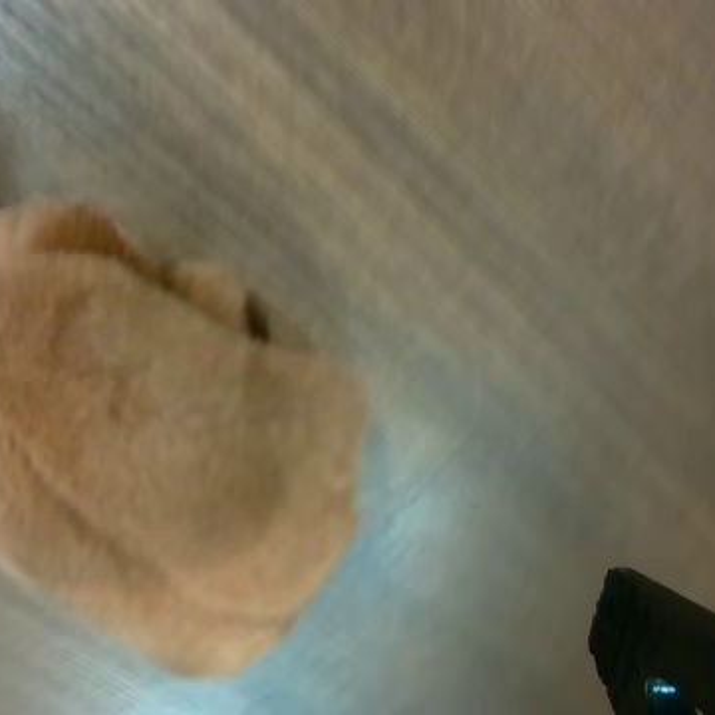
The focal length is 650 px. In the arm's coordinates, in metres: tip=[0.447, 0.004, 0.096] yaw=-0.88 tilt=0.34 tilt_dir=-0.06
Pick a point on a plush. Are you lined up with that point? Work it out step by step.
Plush: pixel (128, 437)
Going straight down, the gripper lands at: (258, 519)
Gap right in the picture ≈ -0.023 m
Gap up in the picture ≈ 0.018 m
Picture right, in the arm's axes = (cos(yaw), sin(yaw)) = (cos(-0.88), sin(-0.88)) = (0.637, -0.771)
Picture up, in the arm's axes = (-sin(yaw), cos(yaw)) = (0.771, 0.637)
Move = gap right × picture right + gap up × picture up = -0.023 × (0.637, -0.771) + 0.018 × (0.771, 0.637) = (-0.001, 0.029) m
Goal = tip + move = (0.447, 0.004) + (-0.001, 0.029) = (0.446, 0.033) m
Length of the move = √((-0.001)² + 0.029²) = 0.029 m
Lined up (within 0.02 m)? 0.029 ≥ 0.02, so no
